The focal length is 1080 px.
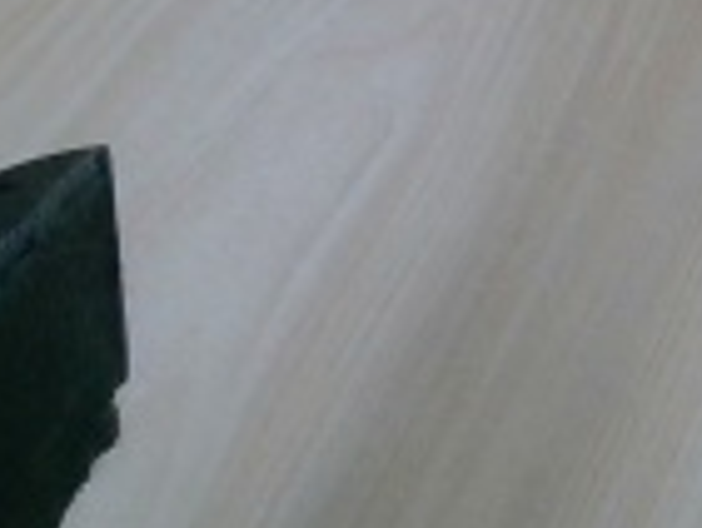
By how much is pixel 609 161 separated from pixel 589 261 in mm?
25

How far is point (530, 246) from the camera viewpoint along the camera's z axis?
0.226 meters

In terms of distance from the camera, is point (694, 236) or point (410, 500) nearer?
point (410, 500)

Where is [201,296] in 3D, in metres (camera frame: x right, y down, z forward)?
(-0.029, 0.006, 0.221)

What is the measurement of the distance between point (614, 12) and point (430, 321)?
0.090 meters

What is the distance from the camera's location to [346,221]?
0.228 metres

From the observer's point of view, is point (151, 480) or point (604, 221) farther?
point (604, 221)

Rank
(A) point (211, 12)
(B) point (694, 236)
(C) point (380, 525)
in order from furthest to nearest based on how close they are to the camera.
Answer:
1. (A) point (211, 12)
2. (B) point (694, 236)
3. (C) point (380, 525)

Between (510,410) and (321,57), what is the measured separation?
0.090m

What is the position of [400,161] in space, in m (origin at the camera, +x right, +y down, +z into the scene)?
(0.011, -0.022, 0.234)

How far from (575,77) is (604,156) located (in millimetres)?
21

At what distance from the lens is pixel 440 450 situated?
0.689 feet

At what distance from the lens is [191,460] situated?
20.9 centimetres

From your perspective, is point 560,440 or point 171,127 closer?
point 560,440

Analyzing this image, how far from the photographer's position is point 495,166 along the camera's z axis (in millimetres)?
233

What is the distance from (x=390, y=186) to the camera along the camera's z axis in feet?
0.758

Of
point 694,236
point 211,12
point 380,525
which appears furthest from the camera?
point 211,12

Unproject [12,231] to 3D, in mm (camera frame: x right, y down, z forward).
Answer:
(-24, -3, 82)

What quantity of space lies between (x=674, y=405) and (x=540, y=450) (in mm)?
29

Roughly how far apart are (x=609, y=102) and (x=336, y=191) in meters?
0.066

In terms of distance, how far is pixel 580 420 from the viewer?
0.212 m

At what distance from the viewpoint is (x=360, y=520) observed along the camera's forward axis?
0.672 ft

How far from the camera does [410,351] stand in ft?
0.713
